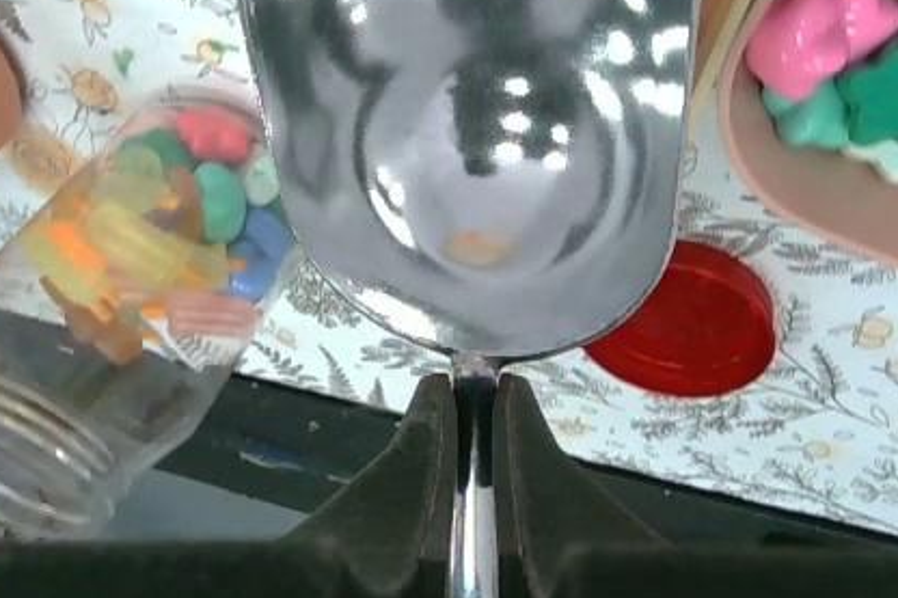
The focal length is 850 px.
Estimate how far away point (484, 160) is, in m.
0.119
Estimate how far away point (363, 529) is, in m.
0.082
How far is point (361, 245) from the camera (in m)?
0.125
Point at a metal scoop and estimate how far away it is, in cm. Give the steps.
Pixel: (480, 126)
Opposite edges: (260, 89), (687, 89)
Size in pixels = 687 - 260 = 427 px
Physical size ≈ 5.6 cm
Depth = focal length * physical size / size in pixels = 850 * 5.6 / 427 = 11.1 cm
